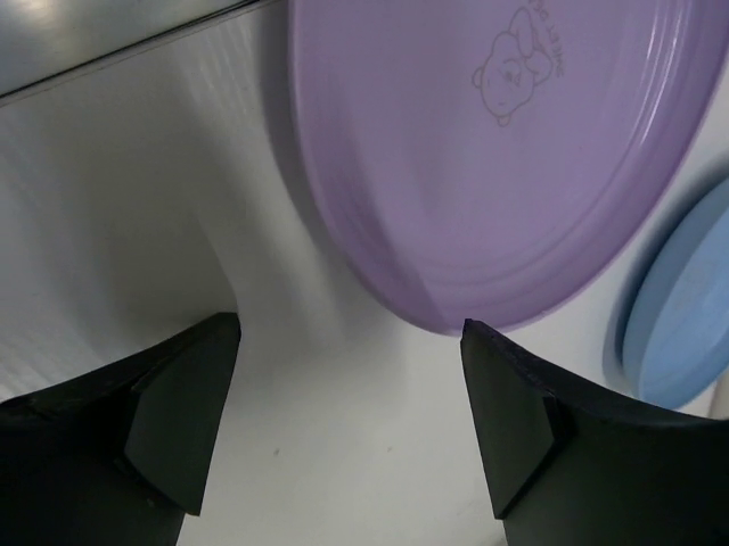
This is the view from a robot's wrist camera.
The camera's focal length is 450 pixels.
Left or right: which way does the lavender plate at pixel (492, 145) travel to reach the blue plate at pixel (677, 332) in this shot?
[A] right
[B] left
A
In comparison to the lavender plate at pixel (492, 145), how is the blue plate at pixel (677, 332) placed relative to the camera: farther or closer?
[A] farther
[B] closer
A
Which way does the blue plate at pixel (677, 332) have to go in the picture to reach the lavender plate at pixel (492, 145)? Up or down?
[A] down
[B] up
B
